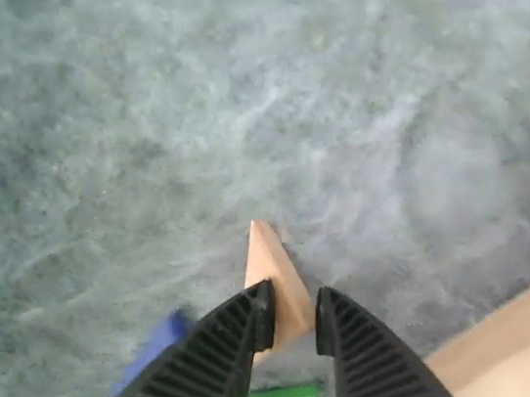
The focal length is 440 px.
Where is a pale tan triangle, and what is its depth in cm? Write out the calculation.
Position in the image: (268, 258)
Endpoints: (270, 227), (285, 344)
Span in the image = √((285 − 270)² + (344 − 227)²) = 118 px
Physical span ≈ 3.3 cm
Distance = focal length × physical span / span in the image = 440 × 3.3 / 118 = 12.3 cm
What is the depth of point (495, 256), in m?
0.13
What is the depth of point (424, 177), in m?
0.13
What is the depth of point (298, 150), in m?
0.12
